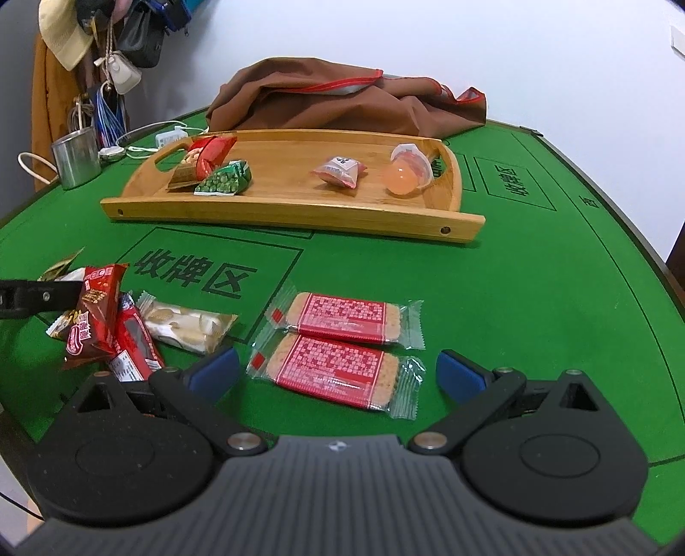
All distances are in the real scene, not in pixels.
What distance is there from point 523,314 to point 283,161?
31.6 centimetres

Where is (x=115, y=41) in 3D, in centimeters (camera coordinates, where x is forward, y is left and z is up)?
(51.6, 58.7, 61.2)

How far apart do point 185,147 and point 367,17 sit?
2.160ft

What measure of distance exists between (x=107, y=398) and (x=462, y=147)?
570mm

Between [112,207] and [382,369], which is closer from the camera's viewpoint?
[382,369]

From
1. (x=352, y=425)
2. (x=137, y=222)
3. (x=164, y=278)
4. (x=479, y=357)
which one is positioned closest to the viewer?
(x=352, y=425)

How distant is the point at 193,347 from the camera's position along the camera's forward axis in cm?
15.8

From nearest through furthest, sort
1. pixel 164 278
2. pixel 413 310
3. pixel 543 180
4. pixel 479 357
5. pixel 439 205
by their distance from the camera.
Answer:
pixel 479 357 → pixel 413 310 → pixel 164 278 → pixel 439 205 → pixel 543 180

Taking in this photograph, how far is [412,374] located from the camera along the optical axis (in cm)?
15.4

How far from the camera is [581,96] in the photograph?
0.603 m

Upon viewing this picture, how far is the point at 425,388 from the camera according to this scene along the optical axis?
149 millimetres

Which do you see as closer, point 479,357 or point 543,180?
point 479,357

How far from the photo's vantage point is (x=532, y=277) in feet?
0.735

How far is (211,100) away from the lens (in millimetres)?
927

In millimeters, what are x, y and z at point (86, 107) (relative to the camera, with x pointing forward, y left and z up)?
(643, 764, 504)

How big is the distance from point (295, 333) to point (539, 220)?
294 mm

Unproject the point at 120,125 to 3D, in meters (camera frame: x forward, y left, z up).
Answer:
(0.720, 0.652, 0.442)

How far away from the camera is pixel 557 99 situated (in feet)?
2.103

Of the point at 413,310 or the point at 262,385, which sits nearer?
the point at 262,385

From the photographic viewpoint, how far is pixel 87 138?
14.91 inches

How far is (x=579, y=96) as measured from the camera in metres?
0.607

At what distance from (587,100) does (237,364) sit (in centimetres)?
104.3

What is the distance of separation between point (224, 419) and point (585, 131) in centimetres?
106.0
